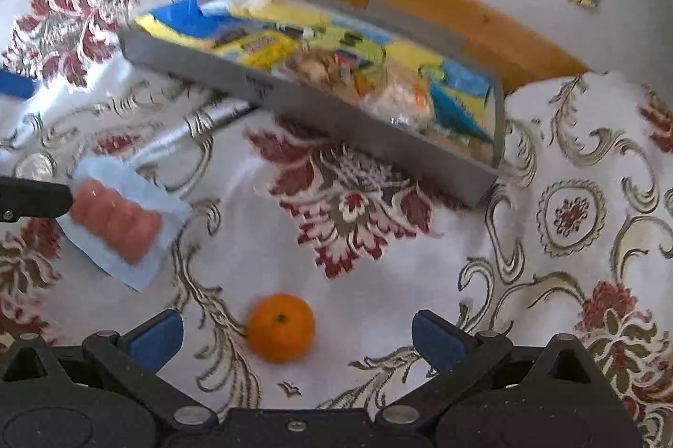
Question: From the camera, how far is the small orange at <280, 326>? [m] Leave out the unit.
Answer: 0.176

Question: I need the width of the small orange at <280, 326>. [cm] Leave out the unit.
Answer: 3.7

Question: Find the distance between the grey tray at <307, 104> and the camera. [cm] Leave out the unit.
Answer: 24.3

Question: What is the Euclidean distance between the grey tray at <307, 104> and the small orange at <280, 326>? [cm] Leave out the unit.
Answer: 15.5

